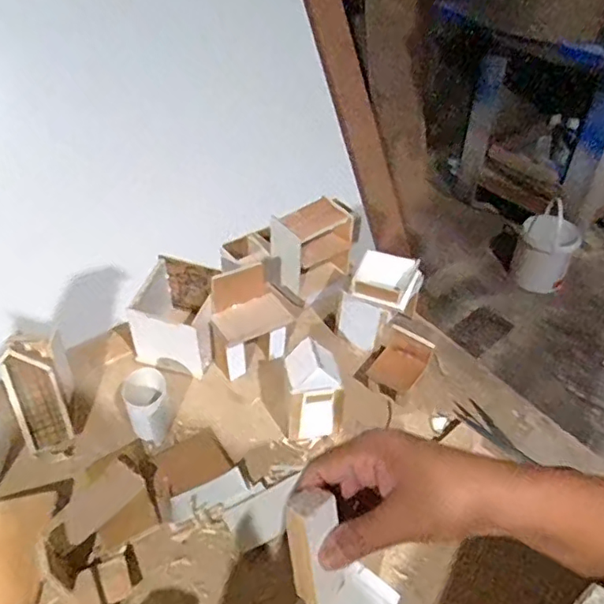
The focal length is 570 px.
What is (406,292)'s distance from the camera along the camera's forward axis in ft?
2.086

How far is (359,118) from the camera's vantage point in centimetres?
174.0

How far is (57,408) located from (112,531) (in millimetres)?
135

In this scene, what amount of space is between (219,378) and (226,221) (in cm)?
72.2

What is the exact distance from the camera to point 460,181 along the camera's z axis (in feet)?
7.629

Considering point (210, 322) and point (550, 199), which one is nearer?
point (210, 322)

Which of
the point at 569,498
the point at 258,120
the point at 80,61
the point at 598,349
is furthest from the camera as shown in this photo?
the point at 598,349

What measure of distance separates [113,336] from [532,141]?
183.9 cm

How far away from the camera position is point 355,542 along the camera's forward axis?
0.329 m

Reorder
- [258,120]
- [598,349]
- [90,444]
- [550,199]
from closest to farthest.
[90,444] → [258,120] → [598,349] → [550,199]

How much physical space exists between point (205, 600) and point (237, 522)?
67 millimetres

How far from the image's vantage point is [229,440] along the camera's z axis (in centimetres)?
57.6

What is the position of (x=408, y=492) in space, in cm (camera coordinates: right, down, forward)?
(6.1, 10.9, 32.8)

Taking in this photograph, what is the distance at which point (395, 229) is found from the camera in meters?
1.761

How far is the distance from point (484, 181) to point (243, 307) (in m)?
1.817

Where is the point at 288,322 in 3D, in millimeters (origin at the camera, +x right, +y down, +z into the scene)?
(-15, 21, 609)

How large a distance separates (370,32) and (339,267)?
156.1cm

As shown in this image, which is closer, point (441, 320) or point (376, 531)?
point (376, 531)

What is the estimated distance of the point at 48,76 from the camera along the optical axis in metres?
1.158

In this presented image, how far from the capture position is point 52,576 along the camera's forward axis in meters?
0.444

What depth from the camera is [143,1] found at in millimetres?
1191

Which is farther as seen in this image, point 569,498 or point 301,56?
point 301,56

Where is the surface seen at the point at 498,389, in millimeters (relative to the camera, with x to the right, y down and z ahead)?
(217, 96, 630)
